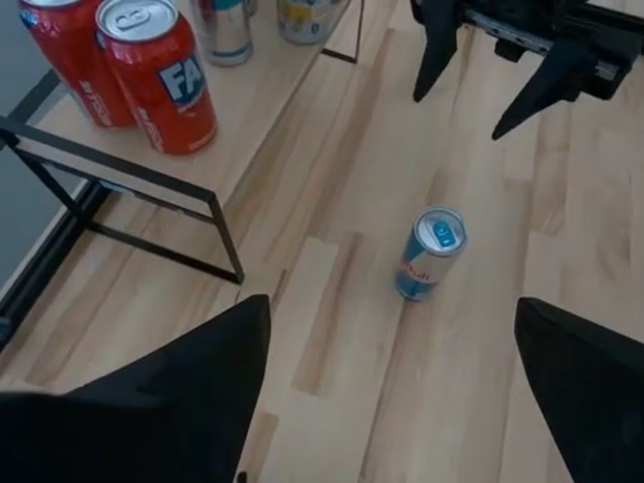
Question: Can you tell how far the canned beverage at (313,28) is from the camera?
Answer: 459 mm

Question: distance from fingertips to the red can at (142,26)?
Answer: 297 mm

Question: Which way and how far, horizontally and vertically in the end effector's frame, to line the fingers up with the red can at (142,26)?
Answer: 162 mm left / 96 mm up

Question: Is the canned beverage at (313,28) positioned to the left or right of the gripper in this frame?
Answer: left

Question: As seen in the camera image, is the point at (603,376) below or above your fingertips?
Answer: below

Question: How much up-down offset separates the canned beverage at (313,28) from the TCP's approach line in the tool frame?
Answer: 116 mm up

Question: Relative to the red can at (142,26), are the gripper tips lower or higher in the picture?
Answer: lower

